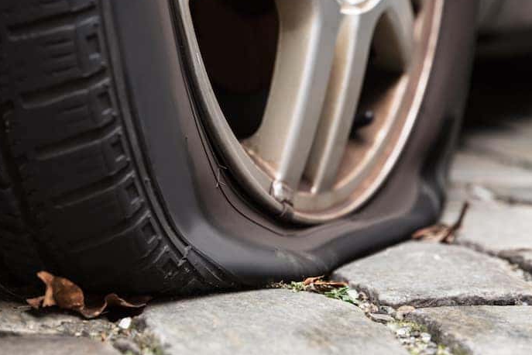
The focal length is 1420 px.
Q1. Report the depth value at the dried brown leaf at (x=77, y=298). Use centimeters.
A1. 61.8cm

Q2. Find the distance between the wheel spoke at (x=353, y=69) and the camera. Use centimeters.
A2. 75.2cm

